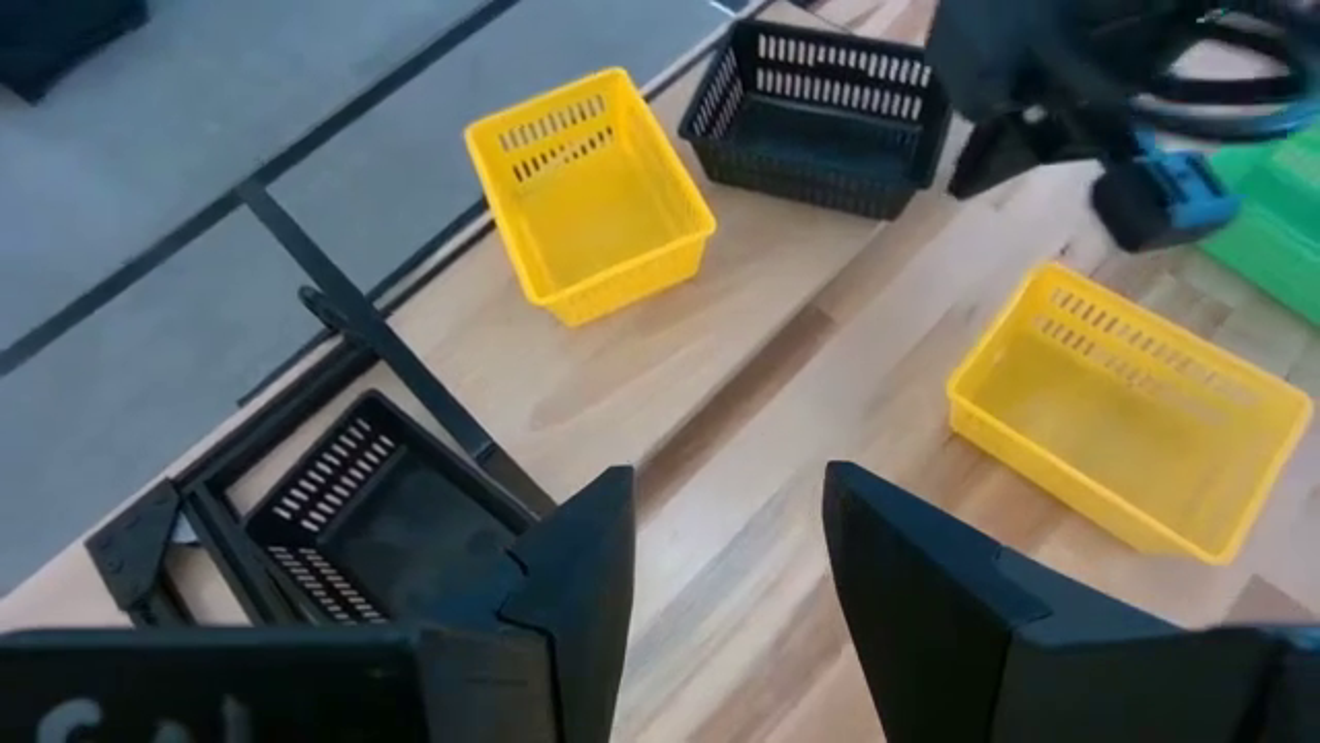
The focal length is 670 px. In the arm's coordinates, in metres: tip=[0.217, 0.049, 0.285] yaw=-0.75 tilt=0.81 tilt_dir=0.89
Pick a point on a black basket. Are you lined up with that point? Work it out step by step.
Black basket: pixel (382, 525)
Where the gripper would land if lowered vertically: (725, 643)
Offset right in the image ≈ -0.221 m
Offset up in the image ≈ 0.073 m
Image right, in the arm's axes = (cos(yaw), sin(yaw)) = (cos(-0.75), sin(-0.75)) = (0.732, -0.682)
Image up, in the arm's axes = (-sin(yaw), cos(yaw)) = (0.682, 0.732)
Move = offset right × image right + offset up × image up = -0.221 × (0.732, -0.682) + 0.073 × (0.682, 0.732) = (-0.112, 0.204) m
New position = tip + move = (0.217, 0.049) + (-0.112, 0.204) = (0.105, 0.253) m
Length of the move = √((-0.112)² + 0.204²) = 0.233 m
Lined up (within 0.02 m)? 0.233 ≥ 0.02, so no
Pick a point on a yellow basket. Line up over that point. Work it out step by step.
Yellow basket: pixel (1139, 422)
Where the gripper would land if lowered vertically: (725, 643)
Offset right in the image ≈ 0.258 m
Offset up in the image ≈ 0.123 m
Image right, in the arm's axes = (cos(yaw), sin(yaw)) = (cos(-0.75), sin(-0.75)) = (0.732, -0.682)
Image up, in the arm's axes = (-sin(yaw), cos(yaw)) = (0.682, 0.732)
Move = offset right × image right + offset up × image up = 0.258 × (0.732, -0.682) + 0.123 × (0.682, 0.732) = (0.273, -0.086) m
New position = tip + move = (0.217, 0.049) + (0.273, -0.086) = (0.490, -0.037) m
Length of the move = √(0.273² + (-0.086)²) = 0.286 m
Already lined up (within 0.02 m)? 0.286 ≥ 0.02, so no
